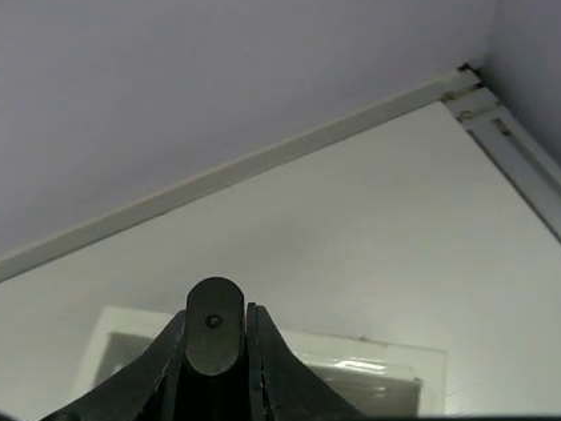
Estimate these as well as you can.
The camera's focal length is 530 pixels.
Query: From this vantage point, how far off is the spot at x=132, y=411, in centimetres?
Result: 7.6 cm
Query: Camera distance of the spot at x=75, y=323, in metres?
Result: 0.439 m
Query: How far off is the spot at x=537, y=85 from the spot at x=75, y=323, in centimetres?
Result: 46.3 cm
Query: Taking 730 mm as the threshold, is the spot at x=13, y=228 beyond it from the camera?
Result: no
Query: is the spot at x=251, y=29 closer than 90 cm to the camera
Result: yes
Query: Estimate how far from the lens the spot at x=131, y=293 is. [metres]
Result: 0.447 m
